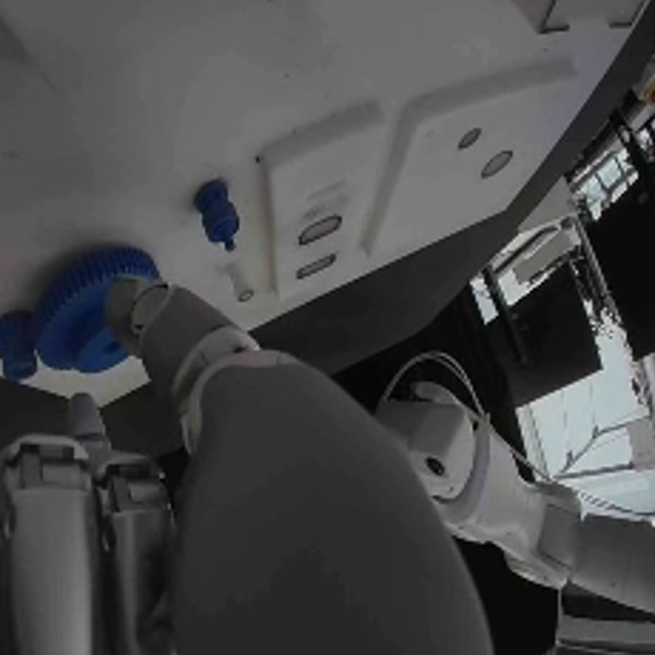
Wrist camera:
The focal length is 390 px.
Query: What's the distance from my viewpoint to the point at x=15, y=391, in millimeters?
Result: around 179 millimeters
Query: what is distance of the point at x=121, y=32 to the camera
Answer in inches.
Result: around 2.7 inches
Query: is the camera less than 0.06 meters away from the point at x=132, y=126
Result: no
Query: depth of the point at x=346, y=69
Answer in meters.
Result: around 0.127 meters
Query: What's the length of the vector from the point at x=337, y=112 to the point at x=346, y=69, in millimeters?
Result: around 17 millimeters
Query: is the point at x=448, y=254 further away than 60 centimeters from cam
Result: no
